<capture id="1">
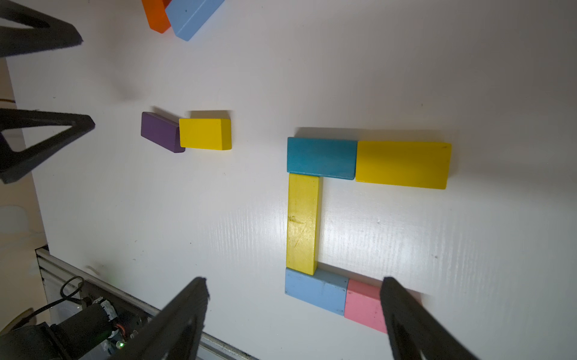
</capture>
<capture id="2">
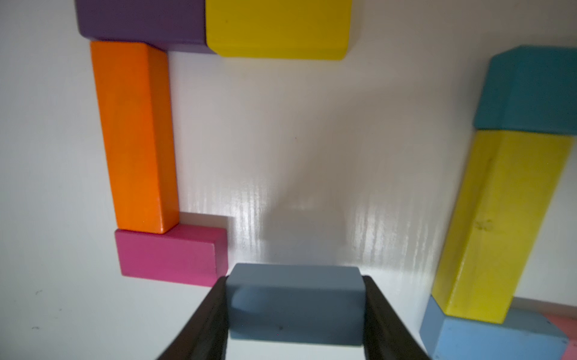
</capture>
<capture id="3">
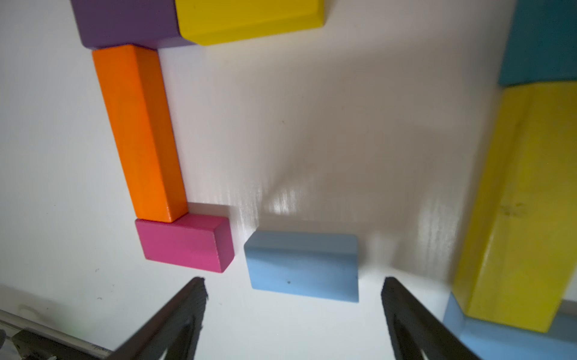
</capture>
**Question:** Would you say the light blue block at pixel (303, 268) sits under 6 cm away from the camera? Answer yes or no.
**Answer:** No.

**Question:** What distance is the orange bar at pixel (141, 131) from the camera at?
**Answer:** 10.9 cm.

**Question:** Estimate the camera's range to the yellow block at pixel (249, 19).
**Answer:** 8.1 cm.

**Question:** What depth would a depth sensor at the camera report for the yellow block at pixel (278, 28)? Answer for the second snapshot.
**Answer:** 9.0 cm.

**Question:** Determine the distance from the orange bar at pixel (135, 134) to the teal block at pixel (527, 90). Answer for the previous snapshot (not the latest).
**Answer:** 18.1 cm.

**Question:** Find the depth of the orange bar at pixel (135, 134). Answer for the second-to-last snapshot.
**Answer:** 10.4 cm.

